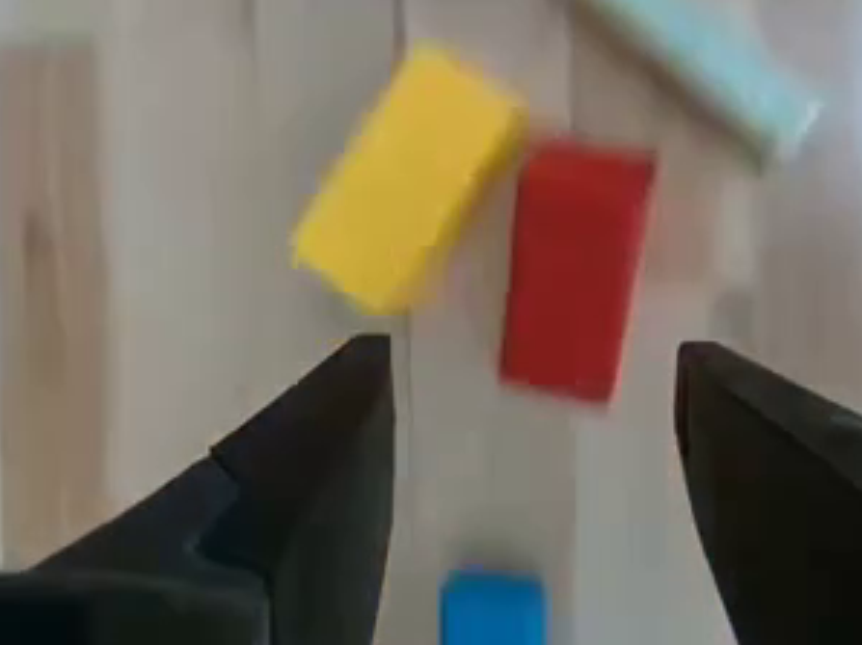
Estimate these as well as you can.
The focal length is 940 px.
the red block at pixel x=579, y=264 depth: 22.3 cm
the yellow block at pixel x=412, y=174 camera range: 21.8 cm
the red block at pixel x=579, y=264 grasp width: 3.0 cm
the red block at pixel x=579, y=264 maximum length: 6.3 cm
